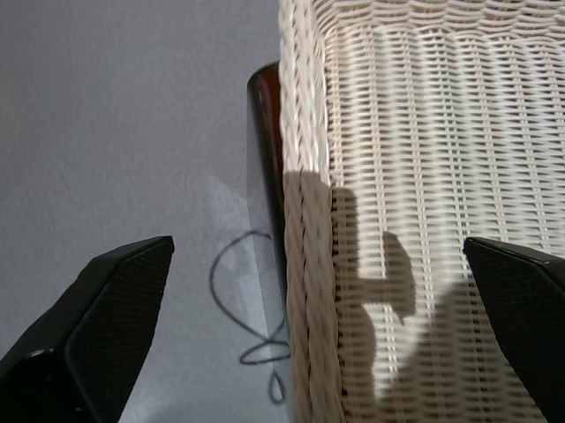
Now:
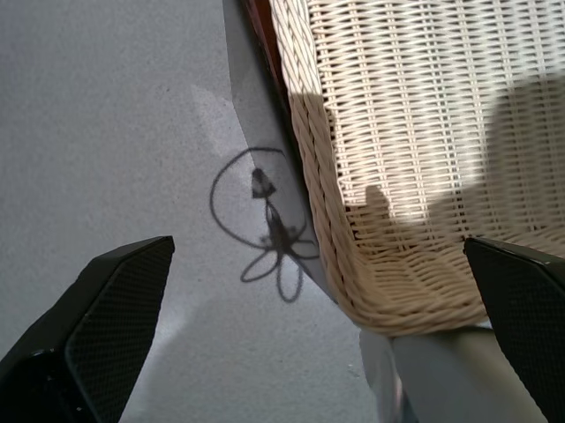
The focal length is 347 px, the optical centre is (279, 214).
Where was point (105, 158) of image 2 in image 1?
[107, 232]
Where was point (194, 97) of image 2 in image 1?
[210, 188]
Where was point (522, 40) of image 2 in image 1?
[561, 215]
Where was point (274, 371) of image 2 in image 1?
out of view
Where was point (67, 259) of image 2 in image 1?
hidden
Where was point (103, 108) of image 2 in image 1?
[119, 184]
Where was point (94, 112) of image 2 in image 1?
[109, 186]
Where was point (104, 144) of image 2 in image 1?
[110, 219]
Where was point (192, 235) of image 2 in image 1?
[177, 331]
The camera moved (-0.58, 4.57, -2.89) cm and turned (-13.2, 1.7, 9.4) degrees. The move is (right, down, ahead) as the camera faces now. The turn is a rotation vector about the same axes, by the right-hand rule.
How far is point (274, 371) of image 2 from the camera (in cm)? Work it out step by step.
In image 1: out of view, so can't triangulate
Estimated depth: about 62.7 cm
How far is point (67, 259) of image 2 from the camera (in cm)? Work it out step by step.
In image 1: hidden, so can't triangulate
Estimated depth: about 62.0 cm
